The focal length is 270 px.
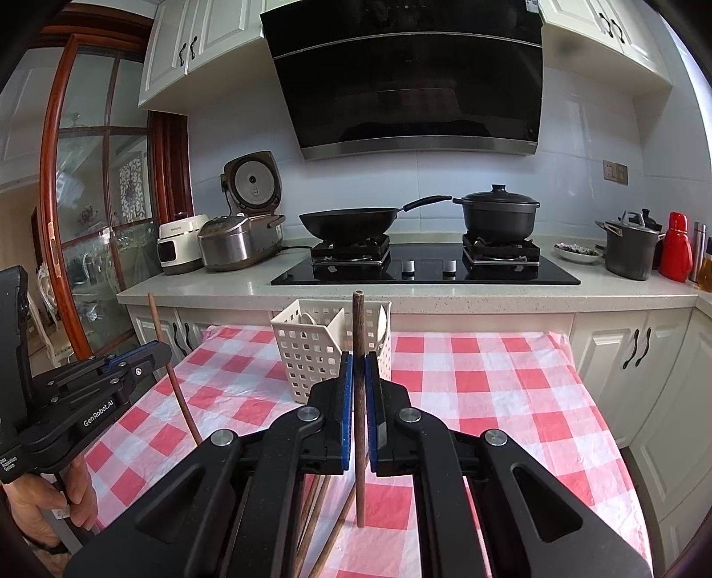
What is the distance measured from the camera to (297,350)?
14.15 inches

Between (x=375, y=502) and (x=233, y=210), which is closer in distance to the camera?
(x=375, y=502)

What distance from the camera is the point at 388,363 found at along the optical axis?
1.296ft

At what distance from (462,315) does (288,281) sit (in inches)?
16.74

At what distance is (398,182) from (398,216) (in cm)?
13.7

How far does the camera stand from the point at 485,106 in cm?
69.2

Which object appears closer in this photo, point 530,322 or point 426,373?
point 426,373

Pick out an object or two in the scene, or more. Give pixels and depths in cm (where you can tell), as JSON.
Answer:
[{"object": "red-and-white checked cloth", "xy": [489, 387], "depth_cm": 39.2}, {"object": "cream perforated utensil basket", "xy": [307, 347], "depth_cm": 35.6}, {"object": "darker chopstick", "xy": [359, 466]}]

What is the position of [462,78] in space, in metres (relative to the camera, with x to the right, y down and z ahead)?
(0.334, -0.690, 0.631)

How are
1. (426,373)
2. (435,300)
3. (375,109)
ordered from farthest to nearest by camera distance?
(375,109) → (435,300) → (426,373)

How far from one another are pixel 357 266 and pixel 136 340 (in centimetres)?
113.7

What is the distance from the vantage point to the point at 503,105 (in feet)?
2.187

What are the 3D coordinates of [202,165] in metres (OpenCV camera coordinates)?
(-0.815, -0.677, 1.163)

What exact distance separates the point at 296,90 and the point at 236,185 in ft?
1.637

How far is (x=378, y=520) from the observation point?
0.213 meters

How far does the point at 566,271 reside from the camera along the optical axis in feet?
1.992

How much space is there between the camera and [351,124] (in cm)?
83.9

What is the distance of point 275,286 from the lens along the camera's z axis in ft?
2.227
